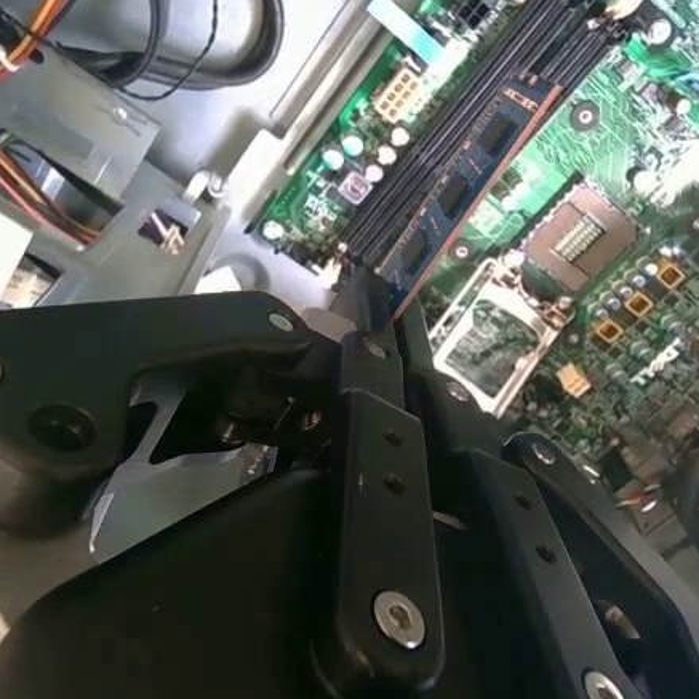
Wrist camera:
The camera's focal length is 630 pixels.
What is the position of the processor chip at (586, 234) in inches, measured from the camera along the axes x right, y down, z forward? (4.1, -1.7, 11.1)
